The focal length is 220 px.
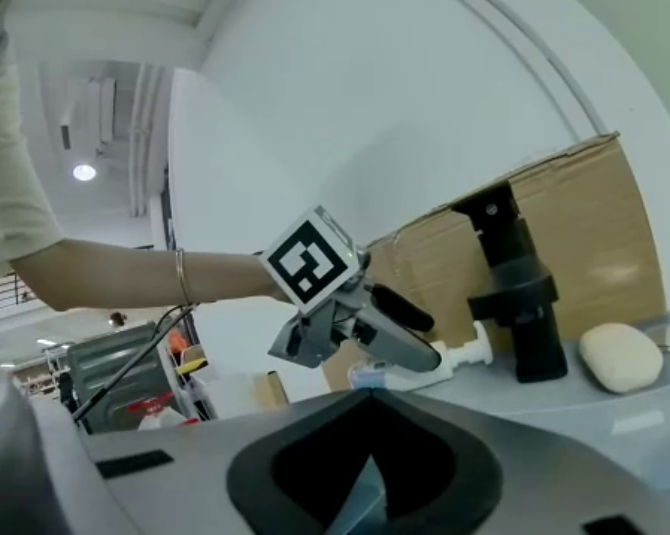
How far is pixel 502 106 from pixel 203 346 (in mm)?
2206

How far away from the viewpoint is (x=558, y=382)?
11.7 cm

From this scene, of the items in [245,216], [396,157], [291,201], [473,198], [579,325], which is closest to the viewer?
[473,198]

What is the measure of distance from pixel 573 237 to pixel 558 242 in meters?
0.02

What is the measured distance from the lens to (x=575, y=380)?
105 mm

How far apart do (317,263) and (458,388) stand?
7.54 inches

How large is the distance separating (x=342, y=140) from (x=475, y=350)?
1.382 feet

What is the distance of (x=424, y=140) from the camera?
0.30 metres

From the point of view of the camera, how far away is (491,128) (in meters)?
0.22

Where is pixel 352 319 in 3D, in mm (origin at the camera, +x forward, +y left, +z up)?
(194, -15, -46)

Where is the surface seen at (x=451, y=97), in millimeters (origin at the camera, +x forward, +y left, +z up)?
(255, -154, 249)

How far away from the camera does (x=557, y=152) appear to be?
6.00 inches

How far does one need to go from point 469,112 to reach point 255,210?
61.7cm

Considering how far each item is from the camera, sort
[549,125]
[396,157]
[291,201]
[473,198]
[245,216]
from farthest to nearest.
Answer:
1. [245,216]
2. [291,201]
3. [396,157]
4. [549,125]
5. [473,198]

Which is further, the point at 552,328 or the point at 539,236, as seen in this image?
the point at 539,236

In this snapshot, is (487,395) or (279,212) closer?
(487,395)

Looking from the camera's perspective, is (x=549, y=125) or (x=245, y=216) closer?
(x=549, y=125)

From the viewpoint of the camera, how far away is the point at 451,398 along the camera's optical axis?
0.18 meters

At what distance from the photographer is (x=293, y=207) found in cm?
54.7

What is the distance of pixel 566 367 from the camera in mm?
121

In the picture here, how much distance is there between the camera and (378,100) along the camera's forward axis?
343 millimetres

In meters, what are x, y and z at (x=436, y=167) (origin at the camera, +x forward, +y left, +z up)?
(0.289, -0.140, 0.147)

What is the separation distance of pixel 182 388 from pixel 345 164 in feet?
5.24
